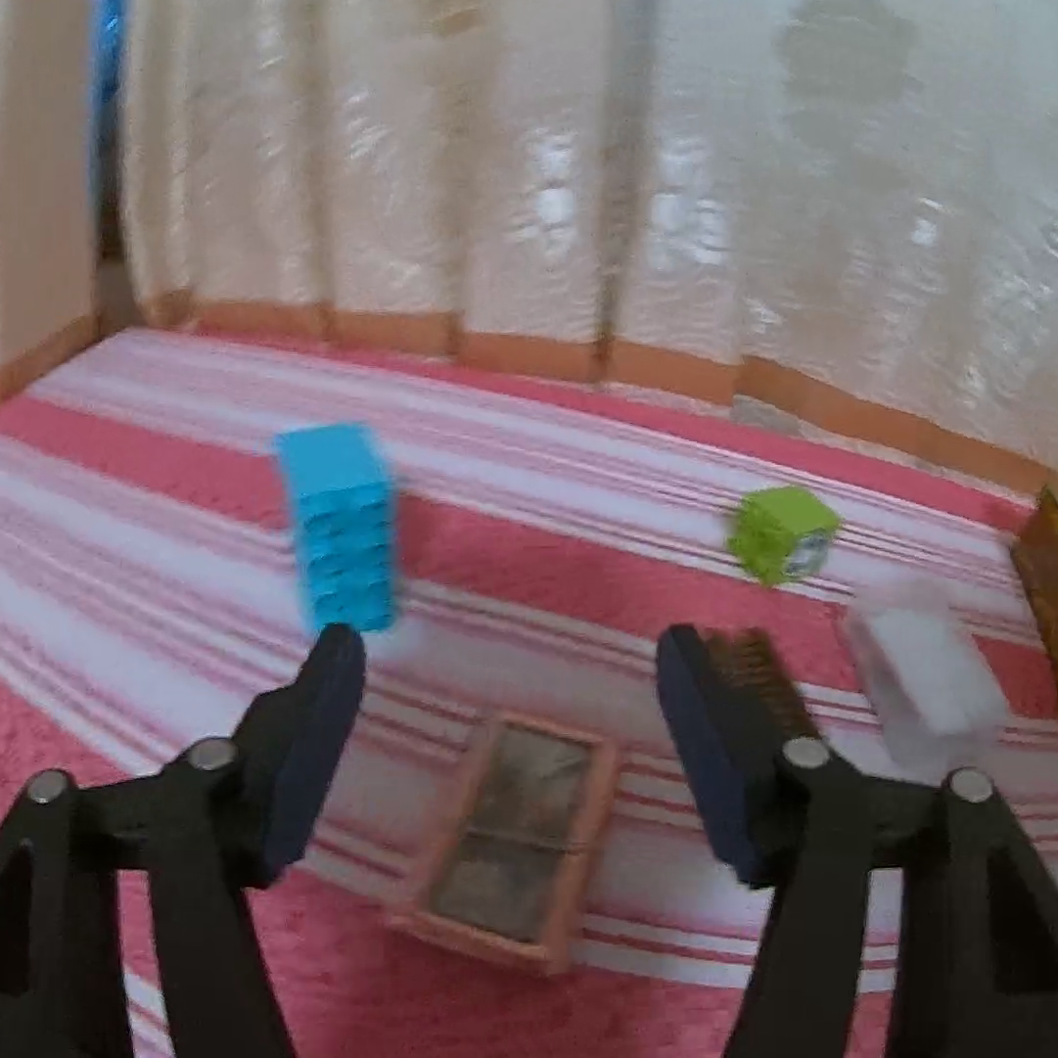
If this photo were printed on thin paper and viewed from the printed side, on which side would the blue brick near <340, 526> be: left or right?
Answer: left
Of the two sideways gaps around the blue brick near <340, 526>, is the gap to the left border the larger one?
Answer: no
